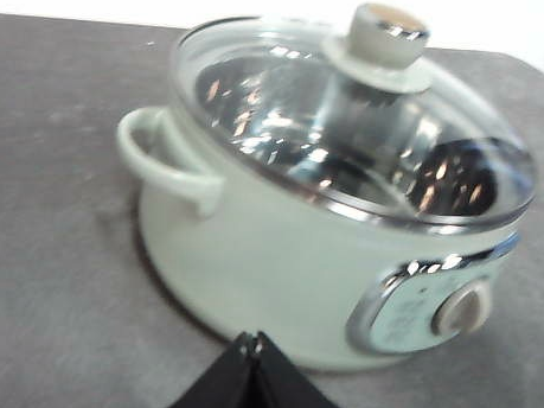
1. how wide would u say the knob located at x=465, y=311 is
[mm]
36 mm
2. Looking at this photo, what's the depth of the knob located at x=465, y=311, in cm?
Roughly 30.2 cm.
